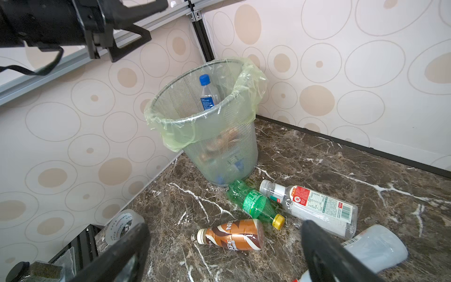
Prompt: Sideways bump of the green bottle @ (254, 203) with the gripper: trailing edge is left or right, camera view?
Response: left

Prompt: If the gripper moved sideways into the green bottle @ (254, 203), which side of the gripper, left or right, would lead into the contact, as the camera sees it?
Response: right

